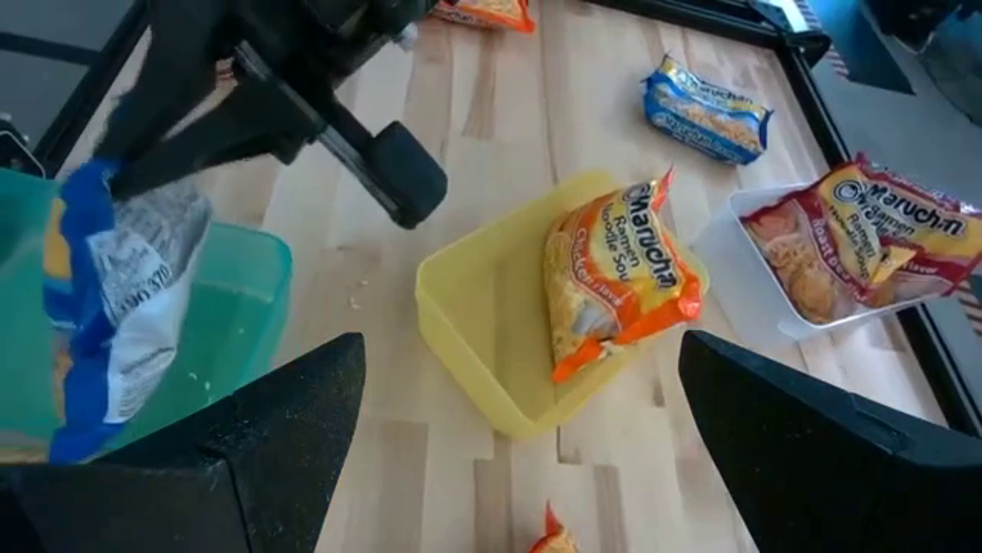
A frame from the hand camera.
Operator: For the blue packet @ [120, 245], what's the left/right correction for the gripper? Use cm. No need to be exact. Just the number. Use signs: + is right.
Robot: -14
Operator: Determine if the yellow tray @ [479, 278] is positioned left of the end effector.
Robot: yes
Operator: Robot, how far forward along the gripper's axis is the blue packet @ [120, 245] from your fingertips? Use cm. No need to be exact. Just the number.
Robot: 7
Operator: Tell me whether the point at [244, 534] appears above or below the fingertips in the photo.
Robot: below
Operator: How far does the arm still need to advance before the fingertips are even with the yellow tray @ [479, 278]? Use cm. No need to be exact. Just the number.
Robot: 26
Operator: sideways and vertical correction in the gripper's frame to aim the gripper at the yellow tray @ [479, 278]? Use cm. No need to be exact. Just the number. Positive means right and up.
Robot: -2, -8
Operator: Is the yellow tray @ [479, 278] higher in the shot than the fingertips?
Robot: yes
